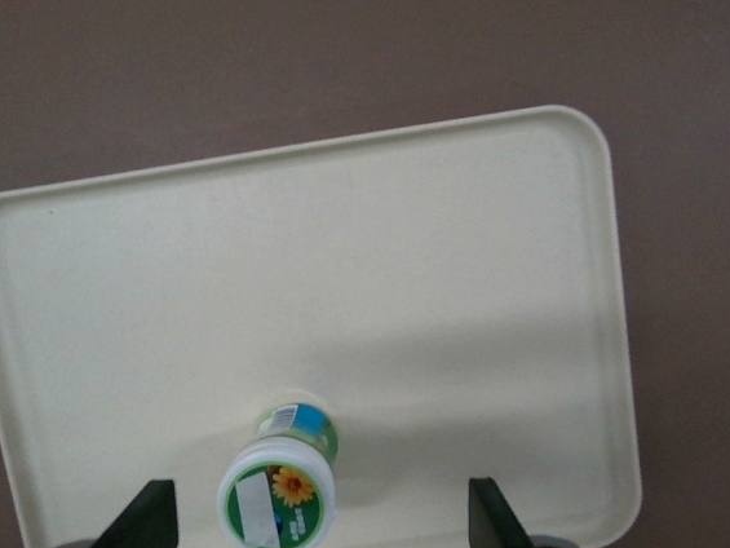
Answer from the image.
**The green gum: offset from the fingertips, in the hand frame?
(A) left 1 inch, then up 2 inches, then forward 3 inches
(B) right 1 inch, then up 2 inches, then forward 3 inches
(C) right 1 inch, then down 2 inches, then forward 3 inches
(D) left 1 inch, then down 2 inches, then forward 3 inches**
(D)

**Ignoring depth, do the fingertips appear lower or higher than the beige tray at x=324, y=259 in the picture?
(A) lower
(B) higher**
(A)

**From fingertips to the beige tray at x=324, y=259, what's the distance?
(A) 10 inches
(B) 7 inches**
(B)

